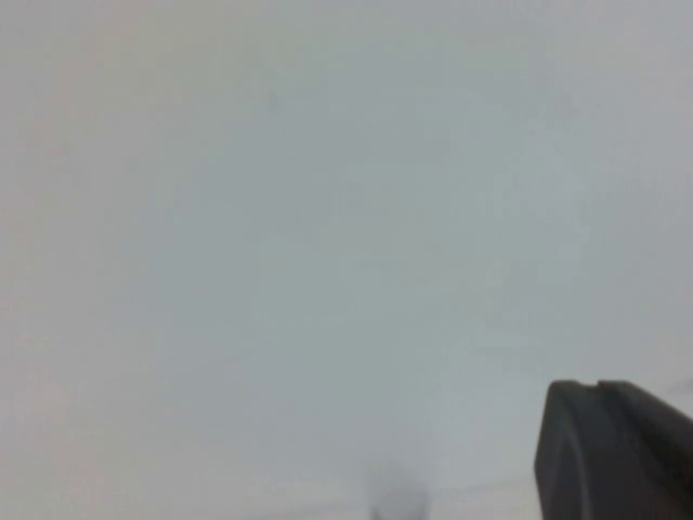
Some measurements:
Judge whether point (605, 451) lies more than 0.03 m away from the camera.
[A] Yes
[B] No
A

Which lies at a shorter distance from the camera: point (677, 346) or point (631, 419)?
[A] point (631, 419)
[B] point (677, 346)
A

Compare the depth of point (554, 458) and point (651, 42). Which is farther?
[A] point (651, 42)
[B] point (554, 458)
A

